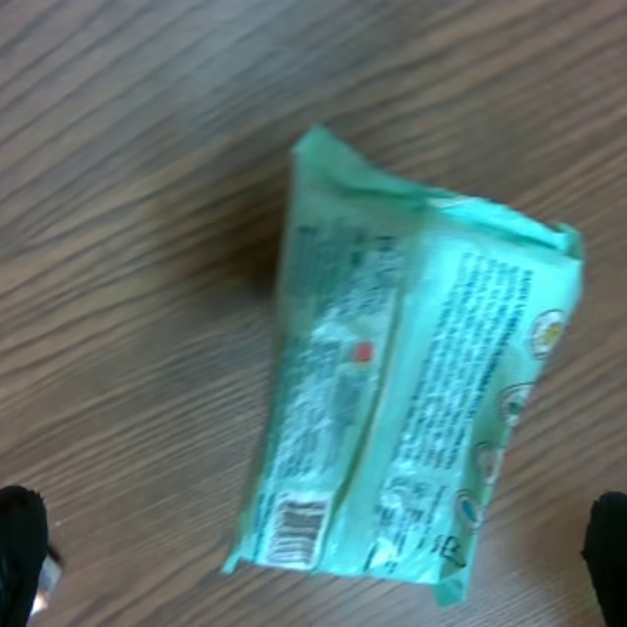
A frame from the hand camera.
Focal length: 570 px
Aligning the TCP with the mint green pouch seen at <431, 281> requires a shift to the right.
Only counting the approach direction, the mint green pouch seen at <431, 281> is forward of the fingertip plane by 50 millimetres.
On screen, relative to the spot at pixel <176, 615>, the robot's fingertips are higher.
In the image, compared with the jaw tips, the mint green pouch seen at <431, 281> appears higher.
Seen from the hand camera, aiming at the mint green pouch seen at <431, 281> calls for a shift up.
